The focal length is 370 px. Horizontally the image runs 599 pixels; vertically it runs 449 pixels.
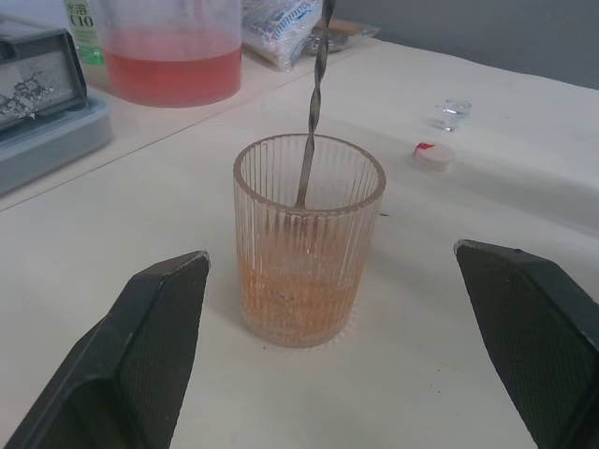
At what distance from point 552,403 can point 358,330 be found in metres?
0.155

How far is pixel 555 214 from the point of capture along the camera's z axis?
319 millimetres

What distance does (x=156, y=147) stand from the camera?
0.370m

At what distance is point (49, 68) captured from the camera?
30.0 cm

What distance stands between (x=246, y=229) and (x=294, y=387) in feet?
0.284

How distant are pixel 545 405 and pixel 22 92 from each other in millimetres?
370

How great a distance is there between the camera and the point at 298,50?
1.731 ft

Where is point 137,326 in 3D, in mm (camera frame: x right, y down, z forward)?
(-27, 17, 62)

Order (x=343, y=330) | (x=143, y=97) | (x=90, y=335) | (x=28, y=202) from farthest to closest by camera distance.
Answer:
(x=143, y=97) > (x=28, y=202) > (x=343, y=330) > (x=90, y=335)

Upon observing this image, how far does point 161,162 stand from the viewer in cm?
35.1

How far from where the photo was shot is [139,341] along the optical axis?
0.202 feet

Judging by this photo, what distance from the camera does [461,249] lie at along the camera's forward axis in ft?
0.319

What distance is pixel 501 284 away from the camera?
80 mm

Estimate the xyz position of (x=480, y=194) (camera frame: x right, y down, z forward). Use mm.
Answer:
(165, -27, 336)

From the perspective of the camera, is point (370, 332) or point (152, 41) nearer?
point (370, 332)

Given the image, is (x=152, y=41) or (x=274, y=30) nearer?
(x=152, y=41)

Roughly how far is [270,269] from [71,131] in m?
0.241

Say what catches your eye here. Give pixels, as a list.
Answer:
- thin twisted silver long spoon (314,93)
